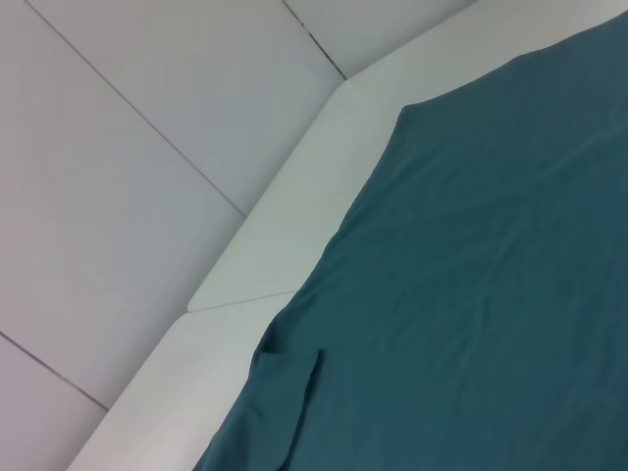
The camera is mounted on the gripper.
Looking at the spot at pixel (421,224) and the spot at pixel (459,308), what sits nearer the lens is the spot at pixel (459,308).
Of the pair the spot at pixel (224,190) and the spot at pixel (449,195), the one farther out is the spot at pixel (224,190).
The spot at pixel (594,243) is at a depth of 407 millimetres.
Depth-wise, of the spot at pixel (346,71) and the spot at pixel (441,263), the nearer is the spot at pixel (441,263).
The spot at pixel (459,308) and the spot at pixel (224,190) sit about 666 millimetres from each other.
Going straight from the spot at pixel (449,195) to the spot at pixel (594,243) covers 195 millimetres.
